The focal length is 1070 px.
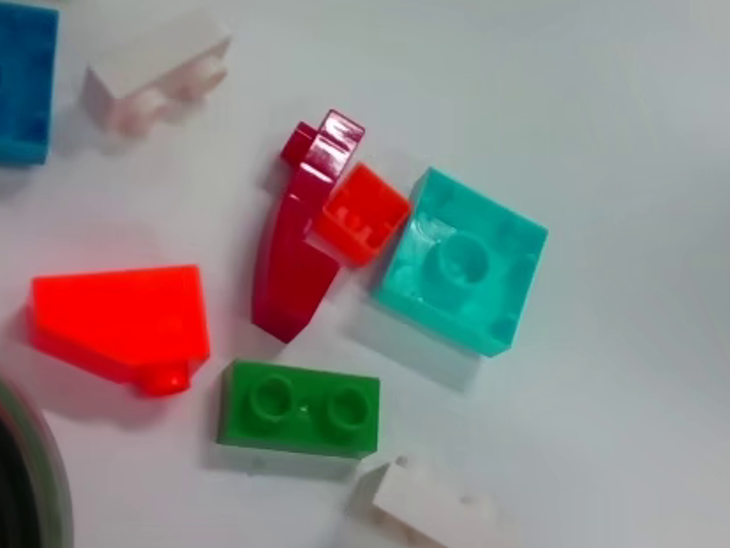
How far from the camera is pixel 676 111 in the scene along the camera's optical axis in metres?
0.29

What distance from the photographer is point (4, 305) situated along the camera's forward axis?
211mm

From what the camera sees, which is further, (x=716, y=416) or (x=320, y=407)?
(x=716, y=416)

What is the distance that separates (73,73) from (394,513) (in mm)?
116

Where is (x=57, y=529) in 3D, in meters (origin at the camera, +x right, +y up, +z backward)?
(-0.055, -0.046, -0.194)

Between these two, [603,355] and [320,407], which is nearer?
[320,407]

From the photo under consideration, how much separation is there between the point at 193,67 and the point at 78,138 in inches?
1.13

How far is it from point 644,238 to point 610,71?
0.05m

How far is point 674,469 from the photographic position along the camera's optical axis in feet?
0.82

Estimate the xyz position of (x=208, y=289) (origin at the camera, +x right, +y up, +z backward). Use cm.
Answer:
(-3.3, -0.3, -22.7)

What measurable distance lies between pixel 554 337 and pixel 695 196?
0.198ft

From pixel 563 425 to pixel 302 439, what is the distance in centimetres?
6.6

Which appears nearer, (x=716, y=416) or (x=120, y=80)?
(x=120, y=80)

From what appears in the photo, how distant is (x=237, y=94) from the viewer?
0.24 m

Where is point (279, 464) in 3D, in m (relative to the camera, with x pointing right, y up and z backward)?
(-0.017, -0.039, -0.220)

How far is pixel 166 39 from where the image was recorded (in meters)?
0.23

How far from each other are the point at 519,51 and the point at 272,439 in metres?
0.12

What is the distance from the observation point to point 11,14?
0.22 m

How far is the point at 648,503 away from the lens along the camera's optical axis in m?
0.25

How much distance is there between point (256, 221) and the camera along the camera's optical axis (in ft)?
0.77

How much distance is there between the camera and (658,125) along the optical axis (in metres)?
0.28
